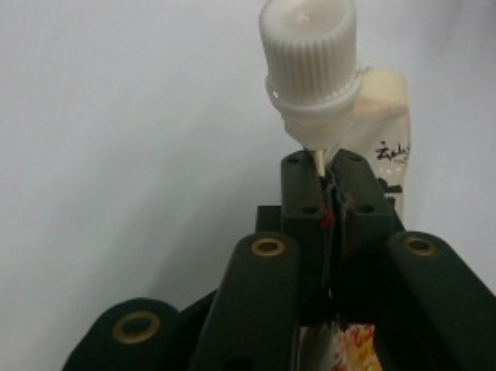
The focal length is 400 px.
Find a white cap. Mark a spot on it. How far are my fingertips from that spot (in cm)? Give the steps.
Where the fingertips would meet: at (317, 197), depth ≈ 11.4 cm
White cap: at (307, 13), depth ≈ 7.4 cm
Forward = object depth − fingertip depth = 7.4 − 11.4 = -4.0 cm
Right of the fingertips ≈ -0.5 cm
Down from the fingertips ≈ -3.7 cm
Straight-line distance = √(forward² + right² + down²) = √((-4.0)² + (-0.5)² + (-3.7)²) = 5.5 cm
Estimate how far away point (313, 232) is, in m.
0.080
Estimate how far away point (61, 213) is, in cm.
17.6
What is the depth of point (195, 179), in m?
0.190
